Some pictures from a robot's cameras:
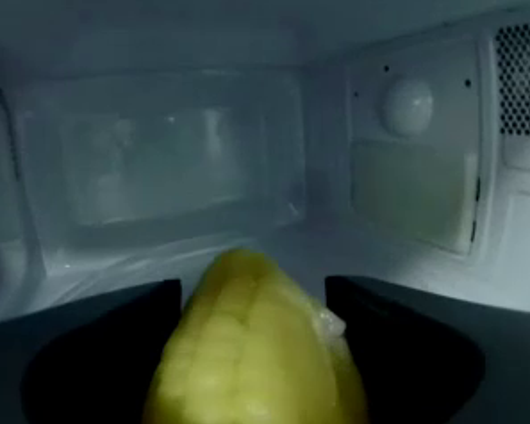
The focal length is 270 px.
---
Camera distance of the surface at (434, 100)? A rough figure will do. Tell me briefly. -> 145 mm, roughly.
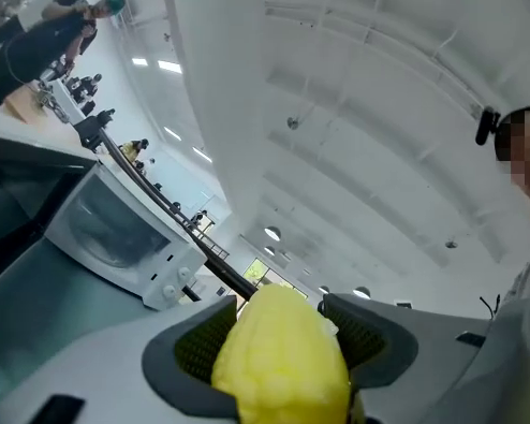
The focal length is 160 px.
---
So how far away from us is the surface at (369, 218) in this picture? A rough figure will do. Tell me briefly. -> About 3365 mm.
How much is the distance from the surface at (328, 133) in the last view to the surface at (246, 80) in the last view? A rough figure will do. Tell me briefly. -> Around 1660 mm.
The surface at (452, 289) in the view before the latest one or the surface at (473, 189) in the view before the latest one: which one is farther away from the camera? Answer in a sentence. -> The surface at (452, 289) in the view before the latest one is further.
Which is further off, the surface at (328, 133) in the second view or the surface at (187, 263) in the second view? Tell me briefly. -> The surface at (328, 133) in the second view, I'd say.
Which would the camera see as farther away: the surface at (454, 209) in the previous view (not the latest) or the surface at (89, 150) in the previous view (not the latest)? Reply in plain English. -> Looks like the surface at (89, 150) in the previous view (not the latest).
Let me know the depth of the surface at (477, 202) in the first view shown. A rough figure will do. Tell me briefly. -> Roughly 136 mm from the viewpoint.
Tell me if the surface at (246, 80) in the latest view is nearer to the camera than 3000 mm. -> Yes.
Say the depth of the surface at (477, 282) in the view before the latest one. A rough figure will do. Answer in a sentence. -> The surface at (477, 282) in the view before the latest one sits about 144 mm away.
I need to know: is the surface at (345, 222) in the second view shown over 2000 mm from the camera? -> Yes.
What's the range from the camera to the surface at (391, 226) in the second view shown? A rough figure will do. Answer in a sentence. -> I'd say 3029 mm.
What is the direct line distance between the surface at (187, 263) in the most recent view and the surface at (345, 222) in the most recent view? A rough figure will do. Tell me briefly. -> About 4249 mm.
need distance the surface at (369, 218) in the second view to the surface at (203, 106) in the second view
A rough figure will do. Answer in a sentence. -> They're about 3952 mm apart.
